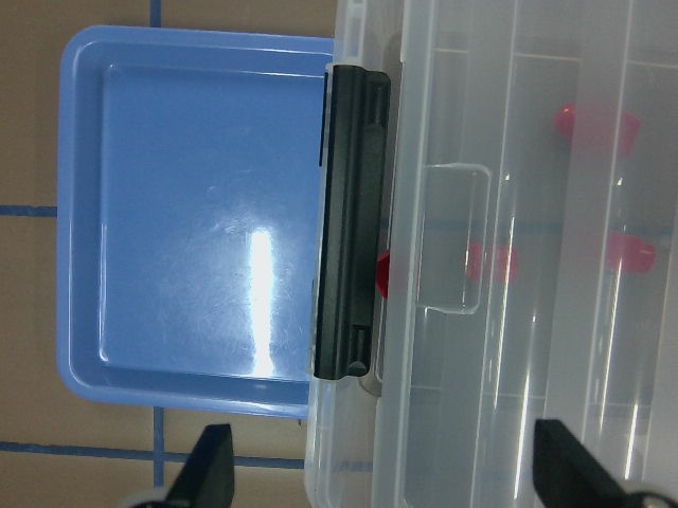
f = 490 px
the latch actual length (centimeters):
17
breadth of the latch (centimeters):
3
